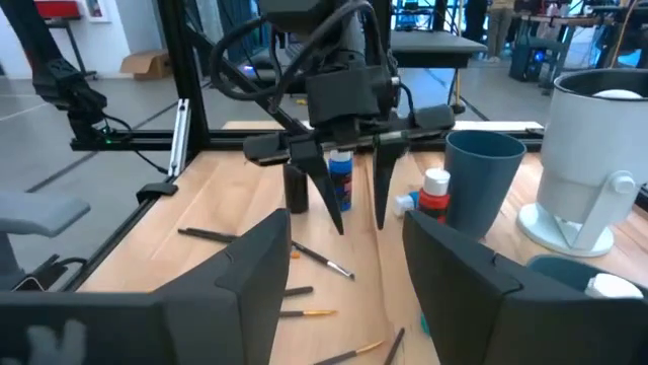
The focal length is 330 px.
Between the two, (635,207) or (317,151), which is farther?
(635,207)

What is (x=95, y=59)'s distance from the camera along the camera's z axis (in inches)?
182.79

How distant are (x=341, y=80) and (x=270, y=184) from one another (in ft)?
1.116

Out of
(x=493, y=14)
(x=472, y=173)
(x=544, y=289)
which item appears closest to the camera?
(x=544, y=289)

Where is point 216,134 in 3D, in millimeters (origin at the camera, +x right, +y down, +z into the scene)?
(-224, -107, 701)

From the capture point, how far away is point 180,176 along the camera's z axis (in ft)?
1.903

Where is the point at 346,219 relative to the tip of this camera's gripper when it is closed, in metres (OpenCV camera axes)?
(0.025, 0.031, 0.352)

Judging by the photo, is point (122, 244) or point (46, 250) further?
point (46, 250)

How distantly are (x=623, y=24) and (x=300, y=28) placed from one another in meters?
4.427

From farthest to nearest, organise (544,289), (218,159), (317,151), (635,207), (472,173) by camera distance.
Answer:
1. (218,159)
2. (635,207)
3. (472,173)
4. (317,151)
5. (544,289)

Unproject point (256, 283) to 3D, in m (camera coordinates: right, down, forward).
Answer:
(-0.013, 0.020, 0.067)

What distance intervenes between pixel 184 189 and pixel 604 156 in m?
0.552

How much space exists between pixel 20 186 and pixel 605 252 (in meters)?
3.081

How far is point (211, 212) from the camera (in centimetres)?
48.3

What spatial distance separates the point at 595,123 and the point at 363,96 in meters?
0.246

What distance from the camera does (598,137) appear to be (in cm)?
31.6

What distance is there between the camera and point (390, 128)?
27.9cm

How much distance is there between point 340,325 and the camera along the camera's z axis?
0.311 meters

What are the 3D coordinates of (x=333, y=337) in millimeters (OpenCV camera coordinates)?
(11, 140, 300)

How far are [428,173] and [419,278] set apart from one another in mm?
292

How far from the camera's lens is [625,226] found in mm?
433

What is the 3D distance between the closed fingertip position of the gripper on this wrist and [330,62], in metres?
0.209

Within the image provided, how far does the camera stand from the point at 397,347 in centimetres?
29.0

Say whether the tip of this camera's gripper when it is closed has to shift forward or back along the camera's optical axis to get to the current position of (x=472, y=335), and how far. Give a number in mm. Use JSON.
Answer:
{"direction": "back", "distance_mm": 41}

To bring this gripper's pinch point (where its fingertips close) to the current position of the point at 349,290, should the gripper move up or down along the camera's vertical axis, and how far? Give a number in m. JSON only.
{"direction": "down", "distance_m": 0.094}

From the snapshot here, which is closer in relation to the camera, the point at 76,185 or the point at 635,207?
the point at 635,207

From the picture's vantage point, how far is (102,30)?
14.720ft
